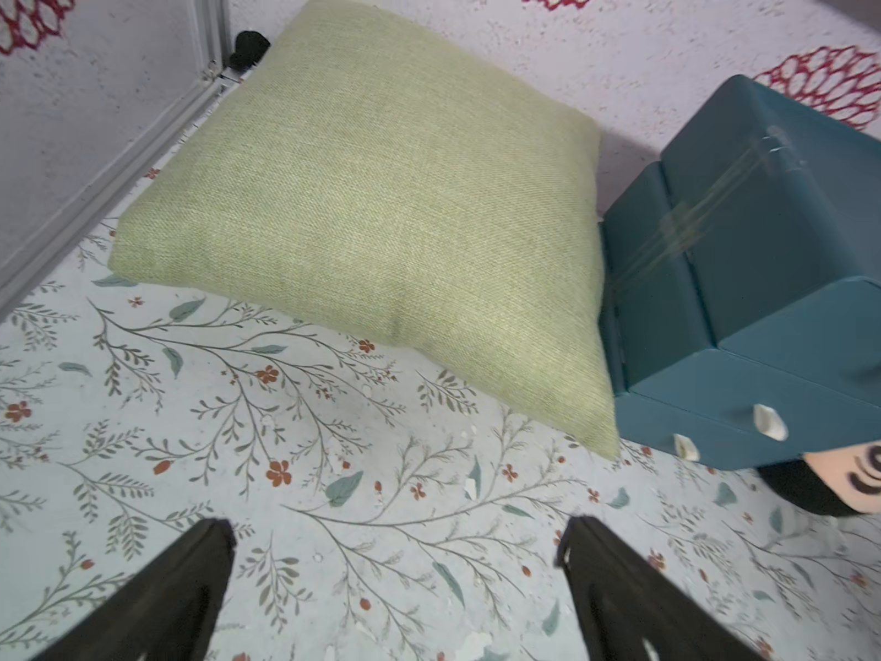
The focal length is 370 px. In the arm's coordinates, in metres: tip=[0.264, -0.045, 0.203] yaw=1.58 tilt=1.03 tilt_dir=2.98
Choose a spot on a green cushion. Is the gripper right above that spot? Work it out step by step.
Green cushion: pixel (375, 198)
Where the gripper would land: (331, 554)
Gap right in the image: about -0.004 m
Gap up in the image: about 0.185 m
Image right, in the arm's axes = (cos(yaw), sin(yaw)) = (cos(1.58), sin(1.58)) = (-0.009, 1.000)
Image up, in the arm's axes = (-sin(yaw), cos(yaw)) = (-1.000, -0.009)
Move = gap right * image right + gap up * image up = -0.004 * (-0.009, 1.000) + 0.185 * (-1.000, -0.009) = (-0.185, -0.006) m
New position = tip + move = (0.264, -0.045) + (-0.185, -0.006) = (0.079, -0.051) m
Length of the move = sqrt((-0.185)^2 + (-0.006)^2) = 0.185 m
Lined up (within 0.02 m)? 0.185 >= 0.02, so no
